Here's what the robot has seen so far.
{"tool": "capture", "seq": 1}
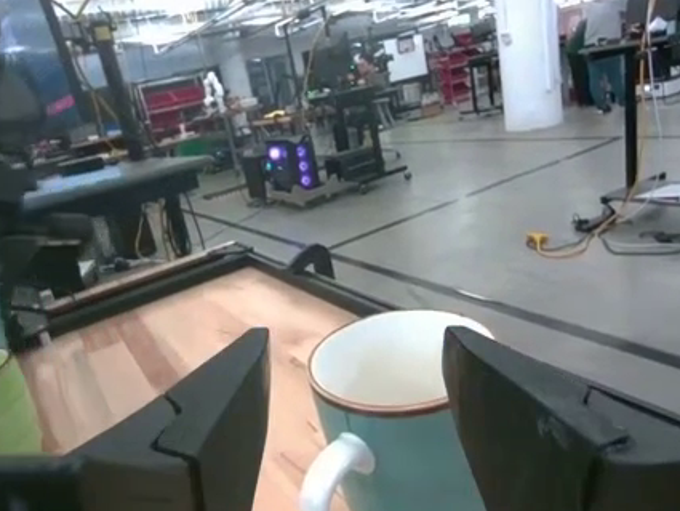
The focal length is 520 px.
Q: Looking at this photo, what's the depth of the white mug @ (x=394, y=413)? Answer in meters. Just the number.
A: 0.2
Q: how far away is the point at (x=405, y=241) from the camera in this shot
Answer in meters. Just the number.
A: 3.4
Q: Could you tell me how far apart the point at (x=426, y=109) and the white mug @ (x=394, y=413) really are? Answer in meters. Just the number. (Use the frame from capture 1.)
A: 6.0
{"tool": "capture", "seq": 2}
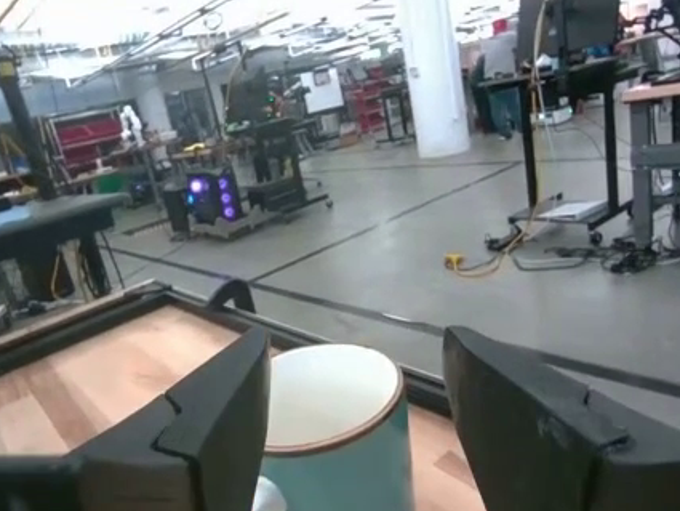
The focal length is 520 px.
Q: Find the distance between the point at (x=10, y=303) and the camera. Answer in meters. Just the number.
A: 3.3
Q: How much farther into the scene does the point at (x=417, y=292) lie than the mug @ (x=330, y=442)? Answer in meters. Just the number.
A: 2.6
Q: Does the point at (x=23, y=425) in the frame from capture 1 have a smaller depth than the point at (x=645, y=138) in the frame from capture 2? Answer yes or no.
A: yes
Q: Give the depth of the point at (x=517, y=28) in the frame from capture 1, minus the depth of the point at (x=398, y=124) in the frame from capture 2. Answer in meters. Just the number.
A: -1.1
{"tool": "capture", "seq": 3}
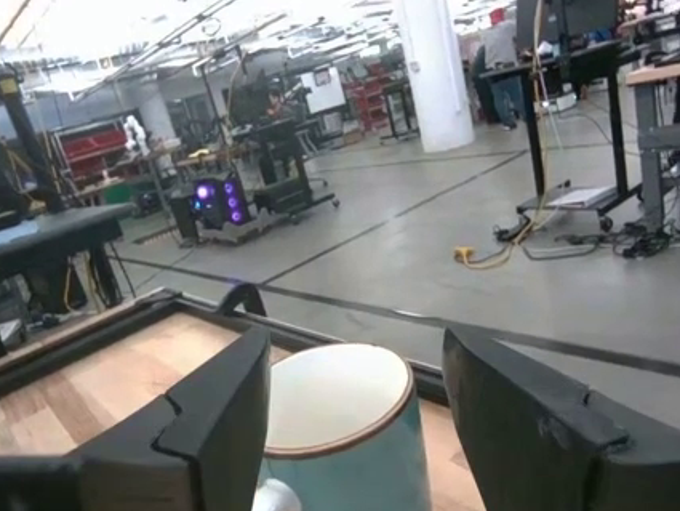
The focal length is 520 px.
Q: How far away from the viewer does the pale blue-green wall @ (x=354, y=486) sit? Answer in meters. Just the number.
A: 0.2
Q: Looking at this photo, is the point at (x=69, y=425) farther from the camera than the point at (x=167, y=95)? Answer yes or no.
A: no
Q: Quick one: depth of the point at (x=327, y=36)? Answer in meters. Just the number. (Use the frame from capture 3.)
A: 5.7
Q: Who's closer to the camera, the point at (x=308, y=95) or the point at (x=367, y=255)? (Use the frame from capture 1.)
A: point at (x=367, y=255)
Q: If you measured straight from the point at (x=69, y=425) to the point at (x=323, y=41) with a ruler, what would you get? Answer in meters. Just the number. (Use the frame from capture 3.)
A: 5.8
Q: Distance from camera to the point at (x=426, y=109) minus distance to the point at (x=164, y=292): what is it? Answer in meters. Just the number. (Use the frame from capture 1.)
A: 5.2
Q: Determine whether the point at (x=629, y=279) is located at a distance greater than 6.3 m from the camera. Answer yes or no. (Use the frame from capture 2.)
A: no
